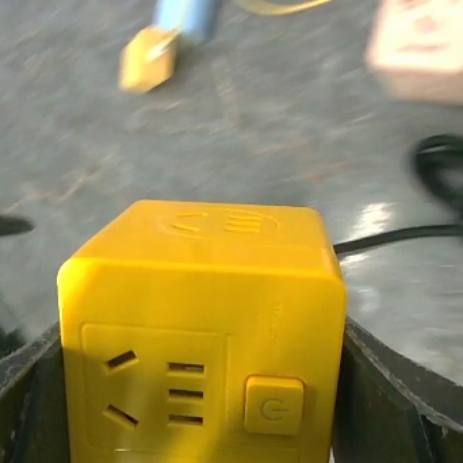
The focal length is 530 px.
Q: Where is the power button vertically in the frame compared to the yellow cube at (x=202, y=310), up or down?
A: down
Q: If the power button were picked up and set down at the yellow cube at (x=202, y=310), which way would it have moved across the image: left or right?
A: left
